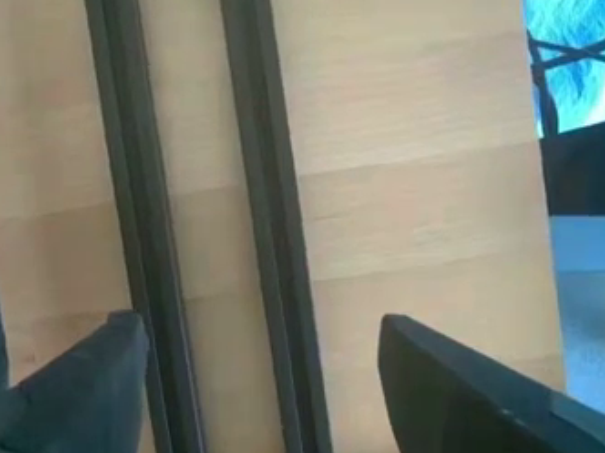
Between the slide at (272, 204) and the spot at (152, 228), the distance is 5 cm.
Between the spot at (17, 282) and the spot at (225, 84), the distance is 13 cm.
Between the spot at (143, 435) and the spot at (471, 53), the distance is 22 cm.
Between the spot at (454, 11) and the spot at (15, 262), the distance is 22 cm.
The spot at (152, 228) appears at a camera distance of 25 cm.
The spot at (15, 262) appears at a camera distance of 25 cm.
